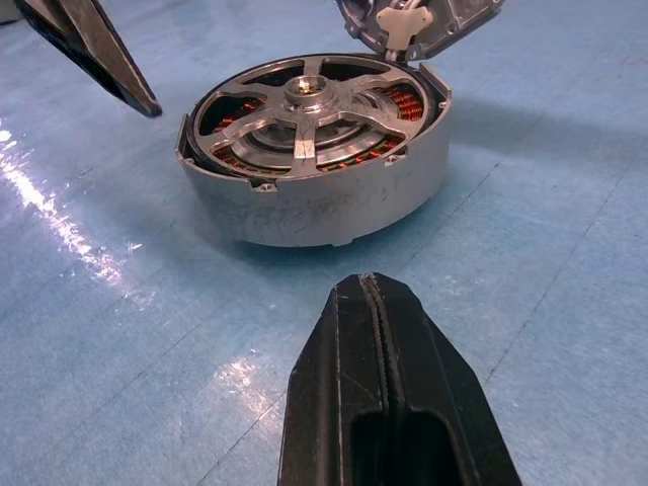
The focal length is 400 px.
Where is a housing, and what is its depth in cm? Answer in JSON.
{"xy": [313, 207], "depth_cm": 12.1}
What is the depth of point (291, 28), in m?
0.33
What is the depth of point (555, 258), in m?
0.13
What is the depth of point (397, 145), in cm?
12.8
